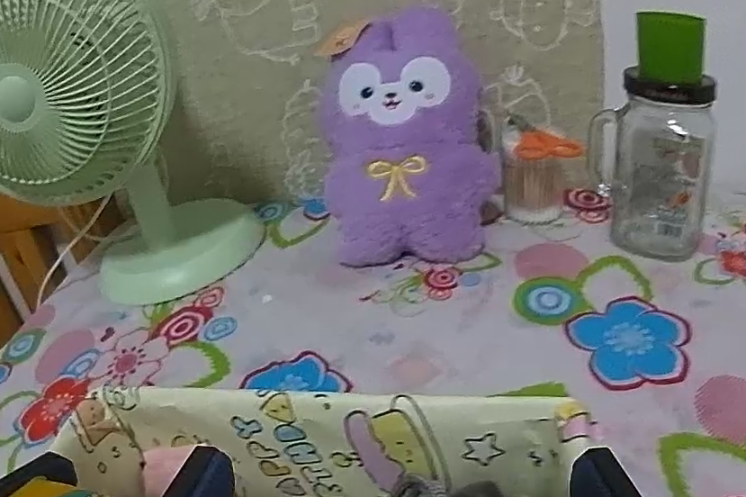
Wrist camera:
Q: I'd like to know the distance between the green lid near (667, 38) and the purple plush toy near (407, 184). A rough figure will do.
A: 22 cm
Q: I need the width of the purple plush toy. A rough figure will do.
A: 12 cm
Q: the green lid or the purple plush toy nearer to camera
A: the green lid
